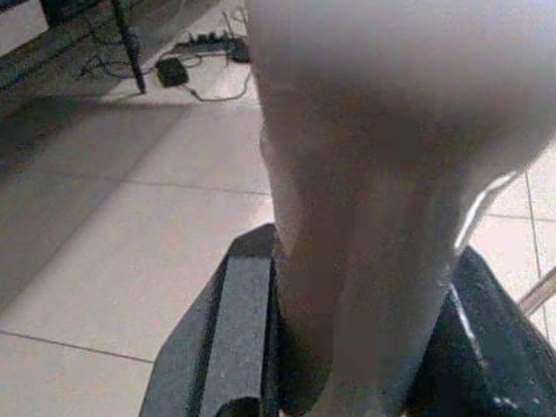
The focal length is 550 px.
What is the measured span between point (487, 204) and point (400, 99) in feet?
0.055

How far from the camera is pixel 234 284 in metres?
0.072

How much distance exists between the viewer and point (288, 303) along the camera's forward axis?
0.214 feet

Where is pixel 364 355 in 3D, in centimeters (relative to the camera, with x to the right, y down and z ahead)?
(1.0, 1.7, 6.2)

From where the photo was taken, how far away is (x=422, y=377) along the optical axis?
0.071 meters

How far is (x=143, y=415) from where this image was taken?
0.063m

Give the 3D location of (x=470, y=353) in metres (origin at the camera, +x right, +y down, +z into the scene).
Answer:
(0.022, 0.016, 0.061)

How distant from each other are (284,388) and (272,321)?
0.038ft

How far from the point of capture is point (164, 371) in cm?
6.6

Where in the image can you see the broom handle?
[399, 172]

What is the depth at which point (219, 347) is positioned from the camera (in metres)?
0.065

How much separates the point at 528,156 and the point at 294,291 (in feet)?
0.095

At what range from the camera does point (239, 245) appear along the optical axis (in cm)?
7.9

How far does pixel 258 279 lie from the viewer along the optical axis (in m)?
0.072
